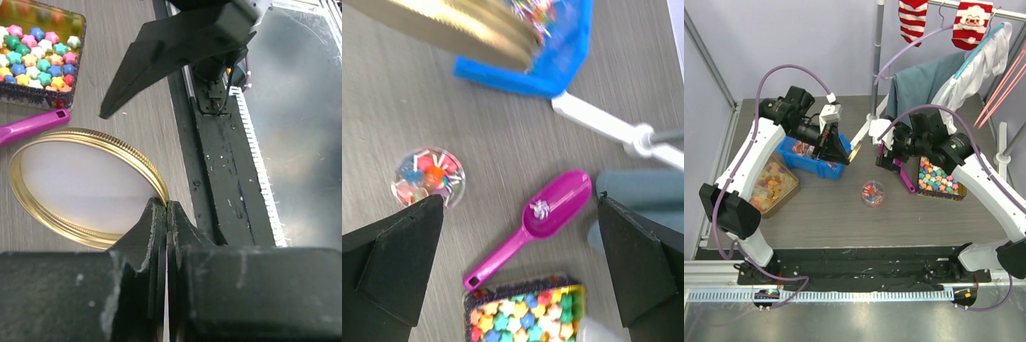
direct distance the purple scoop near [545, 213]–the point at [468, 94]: 20.8 cm
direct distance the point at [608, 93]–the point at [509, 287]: 35.8 cm
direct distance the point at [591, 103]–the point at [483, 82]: 19.7 cm
